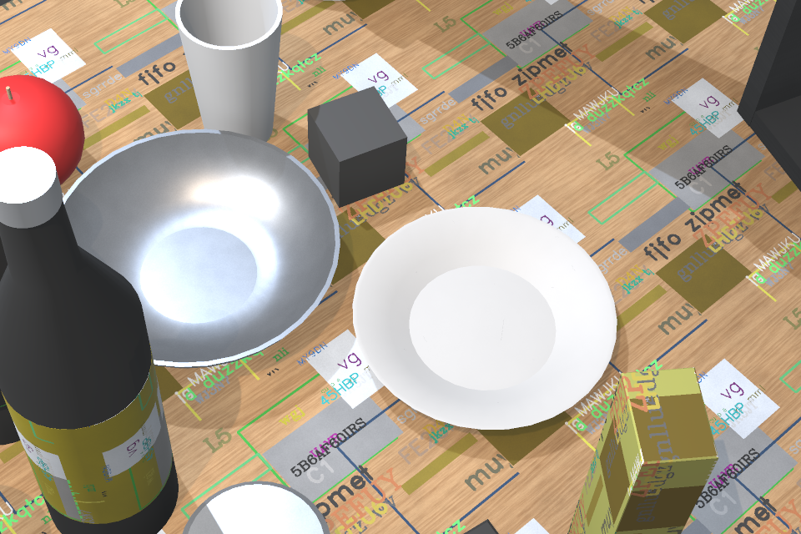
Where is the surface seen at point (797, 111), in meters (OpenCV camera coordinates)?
(0.282, -0.111, 0.993)

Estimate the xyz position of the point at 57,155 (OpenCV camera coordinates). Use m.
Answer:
(-0.222, -0.072, 0.901)

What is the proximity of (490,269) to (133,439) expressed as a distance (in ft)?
0.97

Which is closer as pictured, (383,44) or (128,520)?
(128,520)

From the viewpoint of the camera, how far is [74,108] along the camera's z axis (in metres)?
0.92

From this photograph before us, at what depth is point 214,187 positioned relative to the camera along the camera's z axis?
36.93 inches

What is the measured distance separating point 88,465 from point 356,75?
410mm

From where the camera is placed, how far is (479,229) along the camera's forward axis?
0.92 metres

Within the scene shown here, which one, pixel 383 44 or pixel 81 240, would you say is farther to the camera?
pixel 383 44

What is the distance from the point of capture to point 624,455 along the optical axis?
66.3 cm

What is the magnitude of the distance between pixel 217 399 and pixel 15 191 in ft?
1.03

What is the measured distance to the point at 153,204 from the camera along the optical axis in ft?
3.06

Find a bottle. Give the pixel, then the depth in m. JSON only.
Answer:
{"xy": [78, 366], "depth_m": 0.644}

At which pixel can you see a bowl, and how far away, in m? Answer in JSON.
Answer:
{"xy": [209, 240], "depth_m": 0.924}

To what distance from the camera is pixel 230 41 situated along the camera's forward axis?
3.120 ft

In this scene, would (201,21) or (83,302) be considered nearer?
(83,302)

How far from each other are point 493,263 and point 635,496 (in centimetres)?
28.8

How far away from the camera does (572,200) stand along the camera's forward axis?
96.0cm

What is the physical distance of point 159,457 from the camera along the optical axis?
75.7 centimetres
